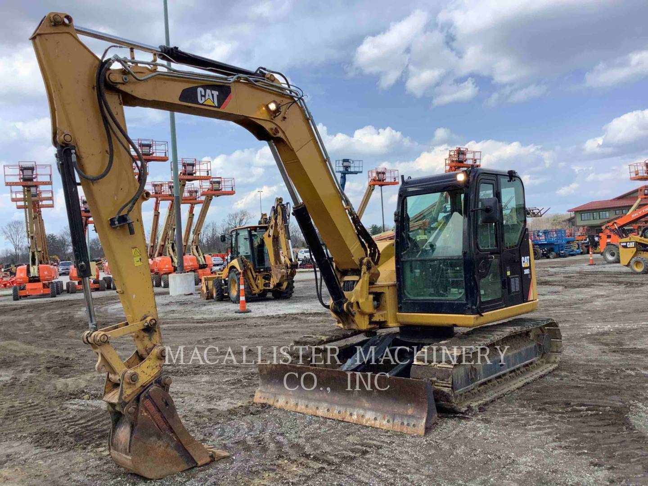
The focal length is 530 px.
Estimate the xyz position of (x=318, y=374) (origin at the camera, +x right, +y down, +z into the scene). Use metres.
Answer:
(-0.06, 1.40, 5.65)

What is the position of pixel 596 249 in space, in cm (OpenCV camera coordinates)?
(2034, 45, 3950)

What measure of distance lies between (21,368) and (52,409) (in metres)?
3.31

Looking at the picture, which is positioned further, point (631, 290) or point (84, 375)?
point (631, 290)

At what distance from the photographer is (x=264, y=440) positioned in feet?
16.0

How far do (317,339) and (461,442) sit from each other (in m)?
2.33

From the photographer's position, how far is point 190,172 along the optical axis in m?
32.3

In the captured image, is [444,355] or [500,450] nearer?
[500,450]

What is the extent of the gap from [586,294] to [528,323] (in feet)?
34.3

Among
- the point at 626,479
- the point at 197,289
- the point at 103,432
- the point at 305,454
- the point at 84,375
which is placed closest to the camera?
the point at 626,479

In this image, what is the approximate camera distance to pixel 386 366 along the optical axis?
6.66 metres

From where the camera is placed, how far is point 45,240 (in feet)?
89.7

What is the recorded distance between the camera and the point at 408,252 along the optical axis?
6.28 m

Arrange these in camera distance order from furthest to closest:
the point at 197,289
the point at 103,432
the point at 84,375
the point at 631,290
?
the point at 197,289, the point at 631,290, the point at 84,375, the point at 103,432

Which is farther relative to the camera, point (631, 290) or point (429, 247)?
point (631, 290)

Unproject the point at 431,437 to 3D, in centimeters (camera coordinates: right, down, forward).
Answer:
(96, 174, 473)

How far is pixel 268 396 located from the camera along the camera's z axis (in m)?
5.99

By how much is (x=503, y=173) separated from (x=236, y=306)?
11.4 meters

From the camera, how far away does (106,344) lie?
13.2ft

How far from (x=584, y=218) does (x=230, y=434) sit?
7099 cm

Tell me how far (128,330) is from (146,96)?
1.95m

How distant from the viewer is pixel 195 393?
6.60 meters

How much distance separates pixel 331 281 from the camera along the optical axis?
6234 millimetres
